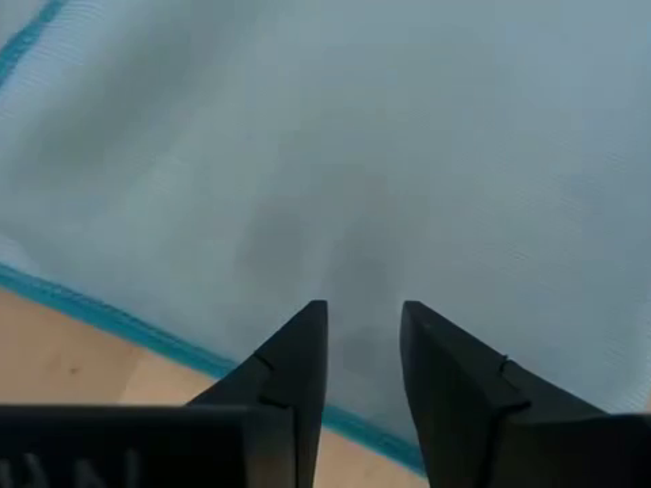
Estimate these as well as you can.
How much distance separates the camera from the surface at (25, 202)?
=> about 10.9 centimetres
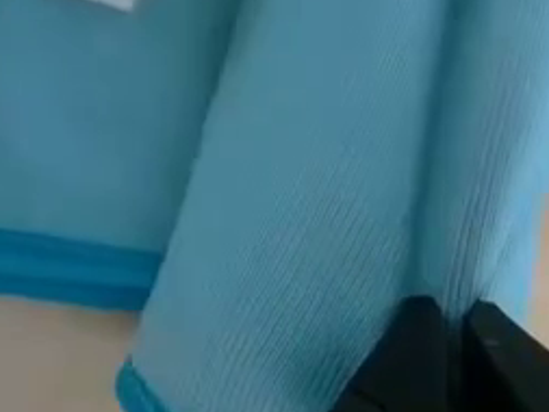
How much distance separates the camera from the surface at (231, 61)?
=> about 12.1 centimetres
